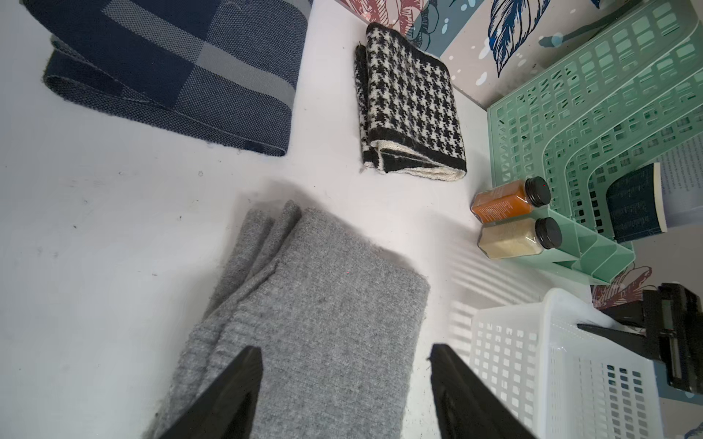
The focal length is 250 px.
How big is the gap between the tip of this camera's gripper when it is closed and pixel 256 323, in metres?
0.14

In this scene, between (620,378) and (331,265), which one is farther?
(620,378)

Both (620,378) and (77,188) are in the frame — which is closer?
(77,188)

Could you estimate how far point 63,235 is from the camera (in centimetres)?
20.0

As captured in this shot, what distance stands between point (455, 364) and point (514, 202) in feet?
1.26

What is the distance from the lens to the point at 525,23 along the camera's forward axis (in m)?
0.46

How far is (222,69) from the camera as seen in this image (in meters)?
0.27

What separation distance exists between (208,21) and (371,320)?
14.08 inches

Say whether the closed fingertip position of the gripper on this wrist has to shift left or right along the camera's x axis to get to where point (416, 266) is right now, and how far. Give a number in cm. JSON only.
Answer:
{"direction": "right", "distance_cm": 10.0}

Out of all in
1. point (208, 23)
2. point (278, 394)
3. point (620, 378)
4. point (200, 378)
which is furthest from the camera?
point (620, 378)

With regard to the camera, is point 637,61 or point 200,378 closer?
point 200,378

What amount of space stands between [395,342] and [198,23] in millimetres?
389

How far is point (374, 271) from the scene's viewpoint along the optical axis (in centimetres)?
27.7

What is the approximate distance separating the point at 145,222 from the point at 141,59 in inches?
5.90

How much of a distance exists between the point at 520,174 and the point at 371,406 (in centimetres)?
44.1

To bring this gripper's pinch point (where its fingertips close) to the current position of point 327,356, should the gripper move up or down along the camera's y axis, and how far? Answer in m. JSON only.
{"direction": "down", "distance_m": 0.072}

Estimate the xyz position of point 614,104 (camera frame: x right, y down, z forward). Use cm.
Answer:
(44.4, -17.2, 40.9)

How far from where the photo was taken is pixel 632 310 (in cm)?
28.3

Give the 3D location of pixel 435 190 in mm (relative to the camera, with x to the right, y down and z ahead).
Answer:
(149, -39, 417)

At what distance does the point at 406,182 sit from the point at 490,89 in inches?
14.73

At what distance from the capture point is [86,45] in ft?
0.70

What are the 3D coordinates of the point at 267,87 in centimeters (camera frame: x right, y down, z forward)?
(-9.5, -14.0, 28.9)

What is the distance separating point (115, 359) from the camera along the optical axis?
197mm

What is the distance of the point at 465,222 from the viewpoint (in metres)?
0.43

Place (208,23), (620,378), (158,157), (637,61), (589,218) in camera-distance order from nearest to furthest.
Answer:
(158,157)
(208,23)
(637,61)
(620,378)
(589,218)

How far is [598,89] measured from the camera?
380 millimetres

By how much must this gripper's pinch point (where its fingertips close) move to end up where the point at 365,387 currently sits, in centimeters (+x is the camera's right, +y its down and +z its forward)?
(1.7, 10.5, 14.0)
